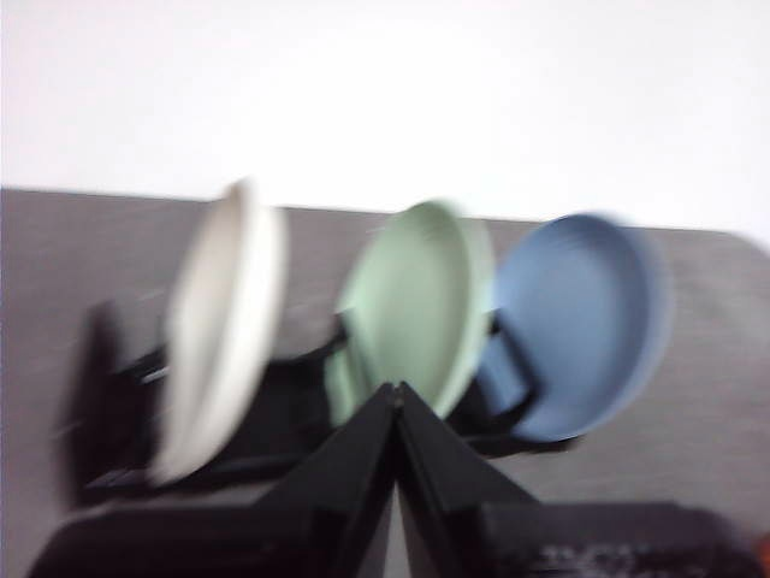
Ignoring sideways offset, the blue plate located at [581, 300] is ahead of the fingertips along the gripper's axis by 0.349 m.
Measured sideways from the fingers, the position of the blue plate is 0.166 m right.
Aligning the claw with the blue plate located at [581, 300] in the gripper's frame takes 0.166 m right and 0.108 m down.
